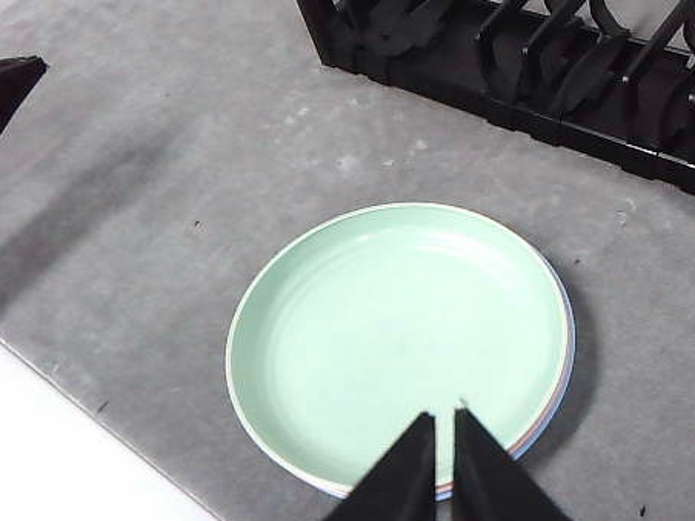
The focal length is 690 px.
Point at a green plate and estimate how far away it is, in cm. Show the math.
Location: (400, 334)
Edges: (226, 348), (574, 353)
Apparent span = sqrt((574 - 226)^2 + (353 - 348)^2) = 348 px
Actual span: about 21.0 cm
Depth = focal length * actual span / apparent span = 690 * 21.0 / 348 = 41.6 cm
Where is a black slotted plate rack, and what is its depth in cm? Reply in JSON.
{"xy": [583, 56], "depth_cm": 54.9}
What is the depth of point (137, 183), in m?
0.59
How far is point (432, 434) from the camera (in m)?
0.12
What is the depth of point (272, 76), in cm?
64.6
